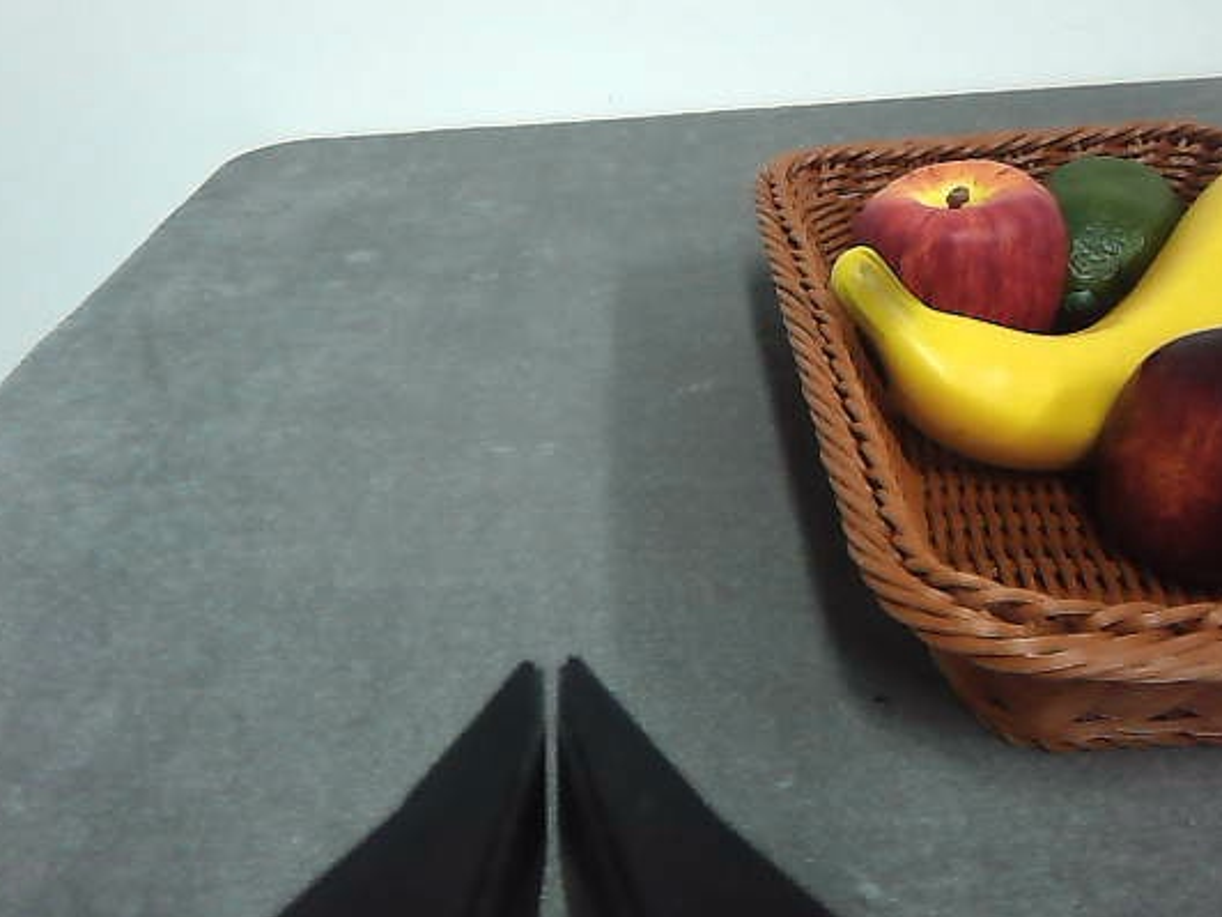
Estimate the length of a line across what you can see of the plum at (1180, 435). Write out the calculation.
Real size ≈ 6.2 cm
Edge pixels: (1180, 341), (1180, 582)
Apparent size = 582 − 341 = 241 px
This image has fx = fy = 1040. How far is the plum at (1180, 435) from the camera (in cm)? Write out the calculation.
Depth = focal length × real size / apparent size = 1040 × 6.2 / 241 = 26.8 cm
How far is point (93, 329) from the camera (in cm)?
49.0
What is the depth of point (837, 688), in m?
0.270
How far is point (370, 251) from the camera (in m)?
0.546
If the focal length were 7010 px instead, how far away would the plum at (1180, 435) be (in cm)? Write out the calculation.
Depth = focal length × real size / apparent size = 7010 × 6.2 / 241 = 180.3 cm
